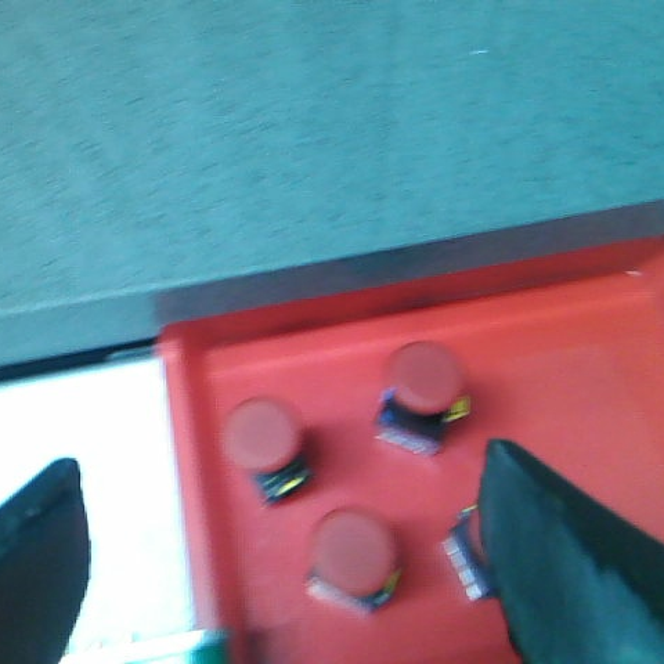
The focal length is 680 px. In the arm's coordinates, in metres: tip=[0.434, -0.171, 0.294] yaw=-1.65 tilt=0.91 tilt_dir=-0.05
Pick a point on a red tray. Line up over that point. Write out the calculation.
Red tray: pixel (588, 349)
Where the gripper would land: (314, 633)
Offset right in the image ≈ 0.172 m
Offset up in the image ≈ 0.163 m
Image right, in the arm's axes = (cos(yaw), sin(yaw)) = (cos(-1.65), sin(-1.65)) = (-0.079, -0.997)
Image up, in the arm's axes = (-sin(yaw), cos(yaw)) = (0.997, -0.079)
Move = offset right * image right + offset up * image up = 0.172 * (-0.079, -0.997) + 0.163 * (0.997, -0.079) = (0.149, -0.184) m
Target = tip + move = (0.434, -0.171) + (0.149, -0.184) = (0.583, -0.355) m
Length of the move = sqrt(0.149^2 + (-0.184)^2) = 0.237 m
Lined up to begin with (within 0.02 m)? 0.237 >= 0.02, so no
